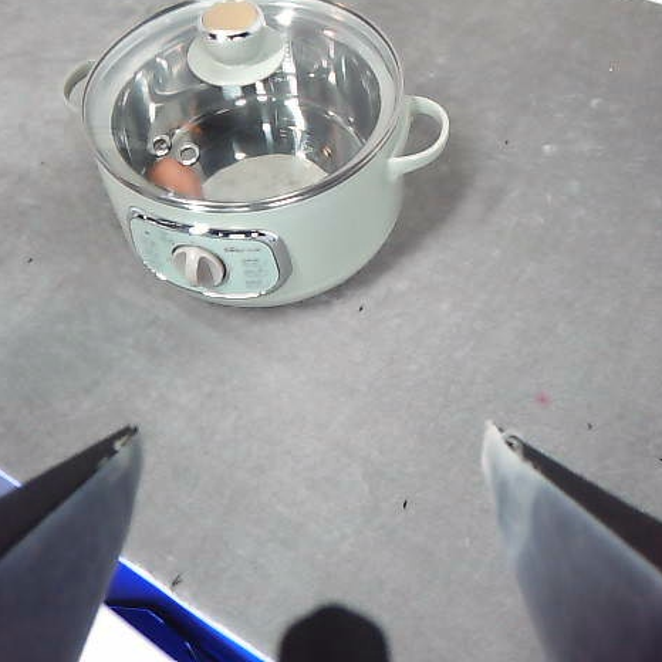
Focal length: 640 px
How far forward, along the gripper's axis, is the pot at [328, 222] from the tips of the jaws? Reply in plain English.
Counting only the direction the gripper points, the pot at [328, 222] is ahead of the jaw tips by 13.3 inches.

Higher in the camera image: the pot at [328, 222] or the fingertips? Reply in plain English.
The pot at [328, 222] is higher in the camera image.

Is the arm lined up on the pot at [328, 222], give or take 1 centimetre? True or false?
false

